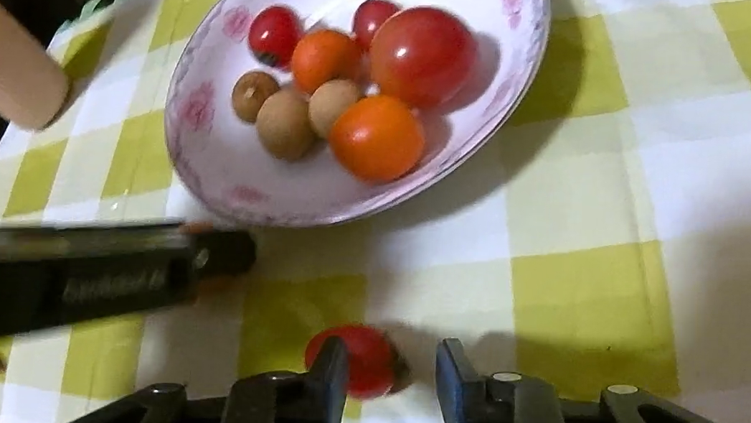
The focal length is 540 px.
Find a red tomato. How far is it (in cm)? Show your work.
Position in the image: (422, 53)
Edges: (375, 36), (468, 75)
Apparent span = √((468 - 375)² + (75 - 36)²) = 101 px
Real span ≈ 3.9 cm
Depth = focal length × real span / apparent span = 540 × 3.9 / 101 = 20.9 cm
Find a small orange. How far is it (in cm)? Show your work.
Position in the image: (379, 138)
Edges: (343, 166), (413, 113)
Apparent span = √((413 - 343)² + (166 - 113)²) = 88 px
Real span ≈ 3.3 cm
Depth = focal length × real span / apparent span = 540 × 3.3 / 88 = 20.2 cm
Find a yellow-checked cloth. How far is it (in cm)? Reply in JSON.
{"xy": [714, 202], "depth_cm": 17.2}
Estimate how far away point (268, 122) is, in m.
0.221
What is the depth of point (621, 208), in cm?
18.5
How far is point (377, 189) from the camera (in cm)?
20.4
